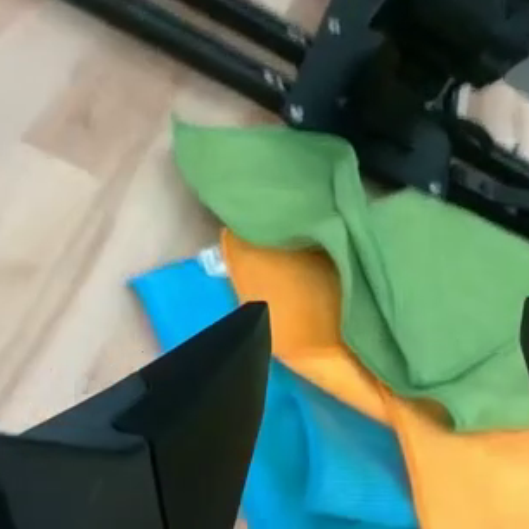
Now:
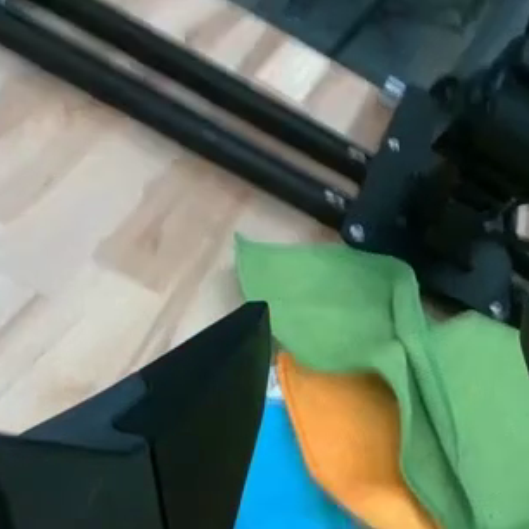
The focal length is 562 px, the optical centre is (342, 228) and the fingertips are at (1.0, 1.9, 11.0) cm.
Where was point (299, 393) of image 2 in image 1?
[242, 265]
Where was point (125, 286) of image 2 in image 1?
[58, 168]
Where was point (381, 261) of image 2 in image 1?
[322, 144]
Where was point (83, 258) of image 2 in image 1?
[11, 141]
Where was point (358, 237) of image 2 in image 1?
[298, 118]
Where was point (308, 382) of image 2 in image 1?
[250, 256]
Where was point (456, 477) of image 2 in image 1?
[393, 336]
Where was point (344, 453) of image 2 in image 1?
[288, 319]
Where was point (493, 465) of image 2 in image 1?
[428, 325]
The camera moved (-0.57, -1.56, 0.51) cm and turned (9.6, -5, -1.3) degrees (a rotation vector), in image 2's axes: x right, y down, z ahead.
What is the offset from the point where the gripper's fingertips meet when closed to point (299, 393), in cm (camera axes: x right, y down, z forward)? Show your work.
Match in image 1: (242, 265)
Lens distortion: small
Corrected for the turn = (242, 265) rotated by (-9.6, 5, 1.3) degrees = (288, 359)
Disparity in y = 359 - 393 = -34 px
Pixels from centre = 359 - 228 = 131 px
Depth = (focal length * move down - pixels from centre * move ahead) / disparity = (562 * (-1.56) - 131 * 0.51) / (-34) = (-876.72 - 66.81) / (-34) = -943.53 / (-34) = 27.8 cm
Right of the camera = (x - centre x) * depth / focal length = (299 - 342) * 27.8 / 562 = -2.1 cm
Down from the camera = (y - centre y) * depth / focal length = (393 - 228) * 27.8 / 562 = 8.2 cm
Offset = (right, down, depth) - fingertips = (-2.1, 8.2, 27.8) - (1.0, 1.9, 11.0) = (-3.1, 6.3, 16.8) cm
Between the fingers? no
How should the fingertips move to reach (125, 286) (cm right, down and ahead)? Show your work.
Match in image 1: (58, 168)
Lens distortion: small
Corrected for the turn = (58, 168) rotated by (-9.6, 5, 1.3) degrees = (119, 257)
Disparity in y = 257 - 286 = -29 px
Pixels from centre = 257 - 228 = 29 px
Depth = (focal length * move down - pixels from centre * move ahead) / disparity = (562 * (-1.56) - 29 * 0.51) / (-29) = (-876.72 - 14.79) / (-29) = -891.51 / (-29) = 30.7 cm
Right of the camera = (x - centre x) * depth / focal length = (125 - 342) * 30.7 / 562 = -11.9 cm
Down from the camera = (y - centre y) * depth / focal length = (286 - 228) * 30.7 / 562 = 3.2 cm
Offset = (right, down, depth) - fingertips = (-11.9, 3.2, 30.7) - (1.0, 1.9, 11.0) = (-12.9, 1.3, 19.7) cm
Between the fingers? no
